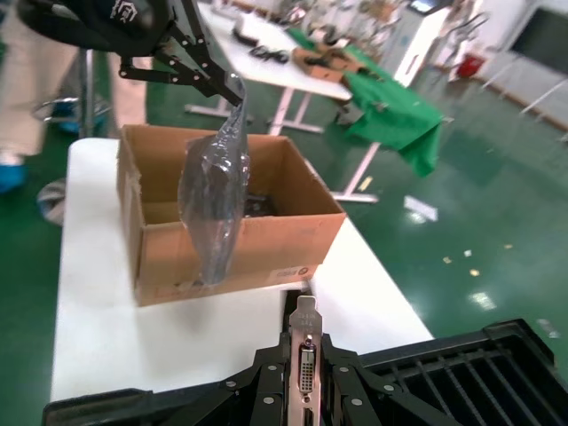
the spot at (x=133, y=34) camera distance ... 33cm
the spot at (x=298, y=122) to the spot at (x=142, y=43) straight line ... 270cm
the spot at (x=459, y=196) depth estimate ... 309cm
